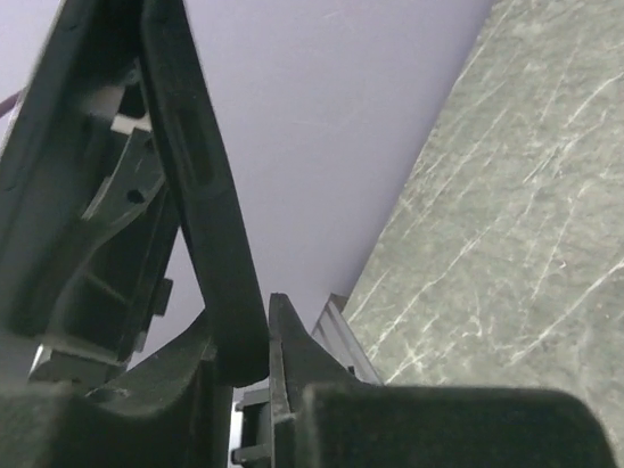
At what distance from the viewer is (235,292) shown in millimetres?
108

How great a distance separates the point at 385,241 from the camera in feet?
2.17

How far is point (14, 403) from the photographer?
1.26 inches

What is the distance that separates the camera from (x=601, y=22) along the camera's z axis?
0.44m

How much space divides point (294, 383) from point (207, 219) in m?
0.04

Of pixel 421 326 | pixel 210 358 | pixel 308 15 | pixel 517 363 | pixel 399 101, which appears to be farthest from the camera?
pixel 399 101

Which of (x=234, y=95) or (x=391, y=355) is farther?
(x=234, y=95)

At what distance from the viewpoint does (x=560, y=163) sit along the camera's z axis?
1.386 feet

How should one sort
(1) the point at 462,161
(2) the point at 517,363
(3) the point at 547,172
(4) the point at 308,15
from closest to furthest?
(2) the point at 517,363, (3) the point at 547,172, (1) the point at 462,161, (4) the point at 308,15

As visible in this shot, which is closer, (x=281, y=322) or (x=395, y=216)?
(x=281, y=322)

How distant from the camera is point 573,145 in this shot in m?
0.42

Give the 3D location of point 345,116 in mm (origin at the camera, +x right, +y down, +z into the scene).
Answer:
(43, -155, 661)

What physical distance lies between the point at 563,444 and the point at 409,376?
1.639ft

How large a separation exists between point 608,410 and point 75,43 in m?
0.35

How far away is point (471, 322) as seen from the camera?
0.45 m

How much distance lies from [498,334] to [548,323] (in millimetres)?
48

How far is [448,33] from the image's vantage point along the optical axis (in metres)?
0.66

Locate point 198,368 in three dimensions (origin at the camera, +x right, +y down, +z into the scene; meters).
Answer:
(-0.020, 0.024, 0.085)

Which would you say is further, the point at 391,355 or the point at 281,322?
the point at 391,355

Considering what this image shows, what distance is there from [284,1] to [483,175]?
0.32 metres

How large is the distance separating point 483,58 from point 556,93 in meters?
0.16

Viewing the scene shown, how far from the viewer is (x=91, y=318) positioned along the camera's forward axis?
0.18 meters

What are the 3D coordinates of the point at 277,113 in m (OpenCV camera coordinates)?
(-0.046, -0.156, 0.641)
